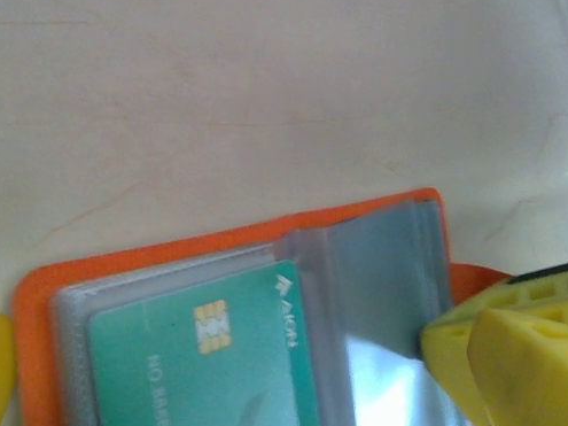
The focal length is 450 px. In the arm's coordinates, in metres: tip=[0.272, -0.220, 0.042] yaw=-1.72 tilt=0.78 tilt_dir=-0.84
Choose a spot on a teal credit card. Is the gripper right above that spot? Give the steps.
Teal credit card: at (204, 363)
Spot straight below the gripper: (210, 323)
Gap right in the image ~ -0.002 m
Gap up in the image ~ -0.008 m
Image right, in the arm's axes = (cos(yaw), sin(yaw)) = (cos(-1.72), sin(-1.72)) = (-0.149, -0.989)
Image up, in the arm's axes = (-sin(yaw), cos(yaw)) = (0.989, -0.149)
Move = gap right * image right + gap up * image up = -0.002 * (-0.149, -0.989) + (-0.008) * (0.989, -0.149) = (-0.008, 0.003) m
Goal = tip + move = (0.272, -0.220) + (-0.008, 0.003) = (0.264, -0.217) m
Distance to move = sqrt((-0.008)**2 + 0.003**2) = 0.009 m
Lined up (within 0.02 m)? 0.009 < 0.02, so yes
